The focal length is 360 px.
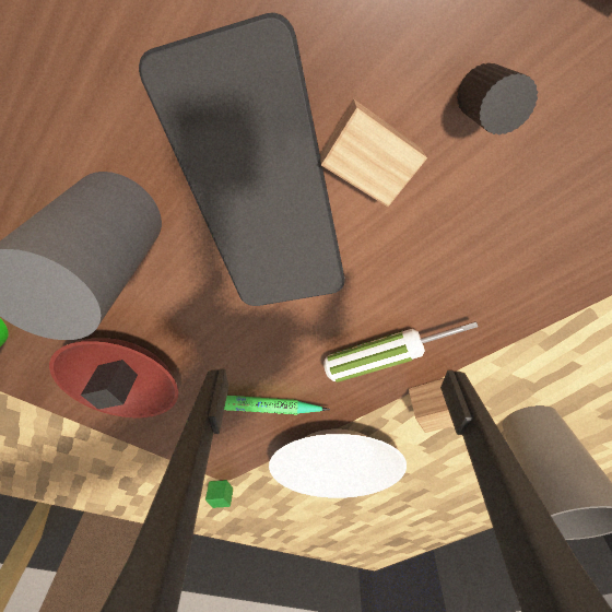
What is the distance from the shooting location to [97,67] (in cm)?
16.4

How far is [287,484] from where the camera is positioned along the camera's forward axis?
39.9 cm

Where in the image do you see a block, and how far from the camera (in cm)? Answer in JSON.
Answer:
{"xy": [372, 154], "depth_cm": 16.7}

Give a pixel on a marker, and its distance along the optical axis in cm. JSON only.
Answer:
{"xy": [270, 405], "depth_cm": 31.9}

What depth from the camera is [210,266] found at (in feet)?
0.769

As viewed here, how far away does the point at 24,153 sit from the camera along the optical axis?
190 millimetres

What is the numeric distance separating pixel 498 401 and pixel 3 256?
0.361 metres

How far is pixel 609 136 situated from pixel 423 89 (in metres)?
0.098

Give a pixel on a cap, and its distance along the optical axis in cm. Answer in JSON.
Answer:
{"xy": [497, 97], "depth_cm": 14.1}

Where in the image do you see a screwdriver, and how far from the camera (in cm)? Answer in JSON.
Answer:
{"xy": [381, 353], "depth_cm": 25.7}

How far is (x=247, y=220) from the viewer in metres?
0.203

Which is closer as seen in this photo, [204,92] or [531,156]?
[204,92]

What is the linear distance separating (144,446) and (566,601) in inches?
16.11

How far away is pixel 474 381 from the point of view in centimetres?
30.6

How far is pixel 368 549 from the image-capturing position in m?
0.604

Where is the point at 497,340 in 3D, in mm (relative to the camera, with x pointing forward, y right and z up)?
(273, 146, -26)

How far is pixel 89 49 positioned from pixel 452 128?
0.173m

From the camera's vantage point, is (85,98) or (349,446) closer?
(85,98)

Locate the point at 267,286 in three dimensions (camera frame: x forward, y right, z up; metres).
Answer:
(0.234, -0.025, 0.013)

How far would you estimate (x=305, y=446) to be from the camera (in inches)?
14.81

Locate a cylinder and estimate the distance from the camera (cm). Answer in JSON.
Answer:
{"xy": [77, 256], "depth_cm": 14.6}

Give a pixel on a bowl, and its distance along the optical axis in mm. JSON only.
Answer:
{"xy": [148, 380], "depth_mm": 309}

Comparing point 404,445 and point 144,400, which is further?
point 404,445
